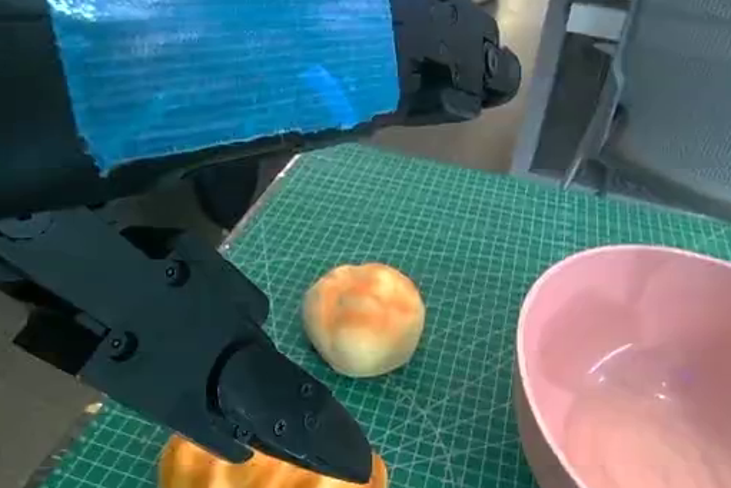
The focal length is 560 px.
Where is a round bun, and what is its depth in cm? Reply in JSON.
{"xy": [365, 308], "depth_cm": 33.9}
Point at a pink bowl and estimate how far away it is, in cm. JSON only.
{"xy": [688, 399], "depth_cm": 34.7}
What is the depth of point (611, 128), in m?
1.141
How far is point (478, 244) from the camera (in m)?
0.470
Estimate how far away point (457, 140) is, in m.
1.966
